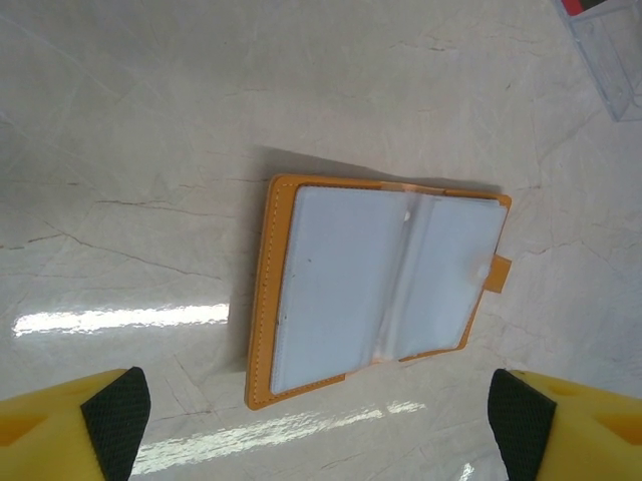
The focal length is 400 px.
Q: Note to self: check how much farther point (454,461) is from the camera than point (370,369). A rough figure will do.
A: Just about 87 mm.
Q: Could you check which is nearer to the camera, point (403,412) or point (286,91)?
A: Point (286,91) is nearer the lens.
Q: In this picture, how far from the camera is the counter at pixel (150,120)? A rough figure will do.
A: Approximately 133 mm.
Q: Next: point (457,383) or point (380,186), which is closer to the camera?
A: Going with point (380,186).
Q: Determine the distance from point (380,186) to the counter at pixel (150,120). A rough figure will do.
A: Close to 100 mm.
